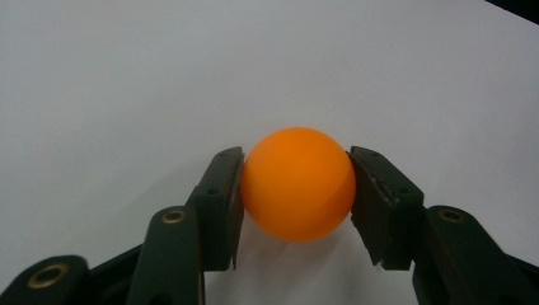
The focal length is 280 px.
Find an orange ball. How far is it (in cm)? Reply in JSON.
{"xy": [298, 178], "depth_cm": 7.0}
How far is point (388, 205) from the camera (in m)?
0.067
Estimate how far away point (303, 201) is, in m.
0.071
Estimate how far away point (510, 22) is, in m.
0.251
